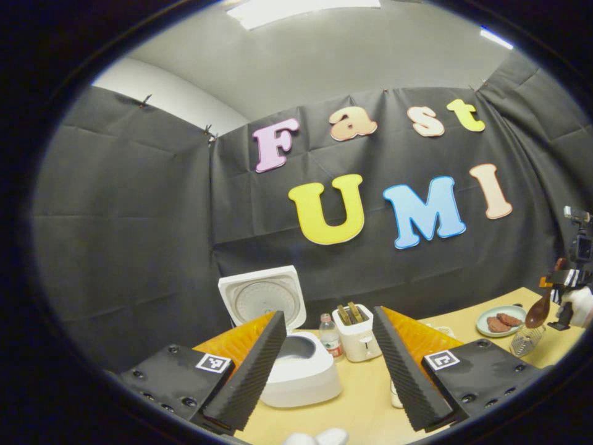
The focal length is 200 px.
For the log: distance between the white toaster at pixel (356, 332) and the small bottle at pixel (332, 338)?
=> around 9.7 cm
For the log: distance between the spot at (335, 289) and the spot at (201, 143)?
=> around 140.1 cm
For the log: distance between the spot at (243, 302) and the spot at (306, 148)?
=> around 89.8 cm
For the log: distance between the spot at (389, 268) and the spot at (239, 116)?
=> around 318.4 cm
